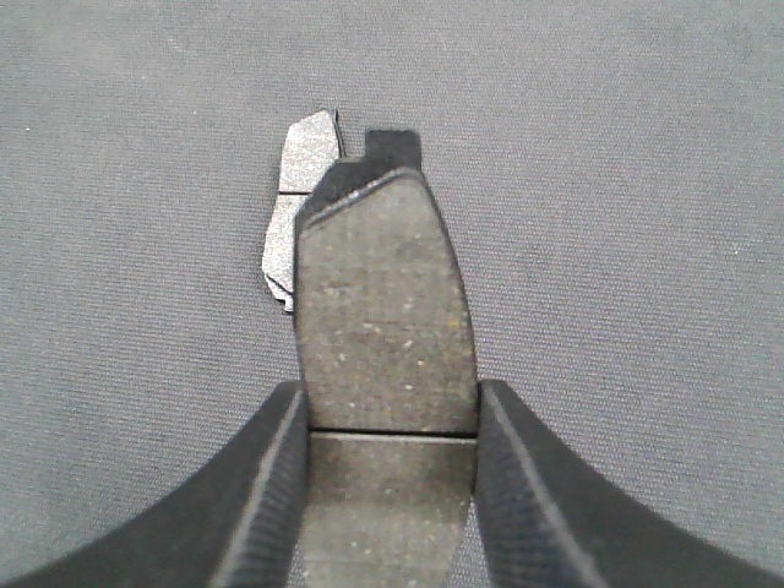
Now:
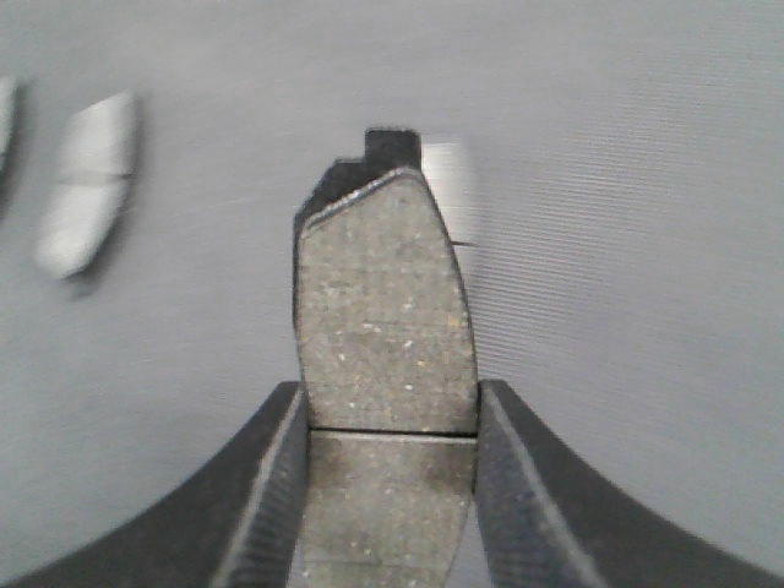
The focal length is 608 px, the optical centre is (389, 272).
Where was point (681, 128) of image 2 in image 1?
[531, 91]
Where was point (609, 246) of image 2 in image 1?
[474, 192]
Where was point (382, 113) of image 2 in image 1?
[275, 91]
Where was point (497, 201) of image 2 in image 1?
hidden
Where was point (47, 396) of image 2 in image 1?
out of view
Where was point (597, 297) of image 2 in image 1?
[465, 235]
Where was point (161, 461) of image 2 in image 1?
[68, 414]
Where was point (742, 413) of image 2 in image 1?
[590, 322]
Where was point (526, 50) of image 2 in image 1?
[399, 34]
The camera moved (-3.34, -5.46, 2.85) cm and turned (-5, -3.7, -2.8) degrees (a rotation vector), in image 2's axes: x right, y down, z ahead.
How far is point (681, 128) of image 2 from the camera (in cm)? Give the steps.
Match in image 1: (531, 91)
Lens distortion: small
With the camera's turn undone = (531, 91) rotated by (5, 3.7, 2.8) degrees = (589, 36)
Shift in x = 589 − 681 = -92 px
Pixels from centre = 589 − 389 = 200 px
Depth = (focal length × move right − pixels from centre × move ahead) / shift = (608 × (-3.34) − 200 × 2.85) / (-92) = (-2030.72 − 570) / (-92) = -2600.72 / (-92) = 28.3 cm
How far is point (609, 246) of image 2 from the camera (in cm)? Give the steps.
Match in image 1: (474, 192)
Lens distortion: small
With the camera's turn undone = (474, 192) rotated by (5, 3.7, 2.8) degrees = (521, 141)
Shift in y = 141 − 246 = -105 px
Pixels from centre = 141 − 272 = -131 px
Depth = (focal length × move down − pixels from centre × move ahead) / shift = (608 × (-5.46) − (-131) × 2.85) / (-105) = (-3319.68 − (-373.35)) / (-105) = -2946.33 / (-105) = 28.1 cm
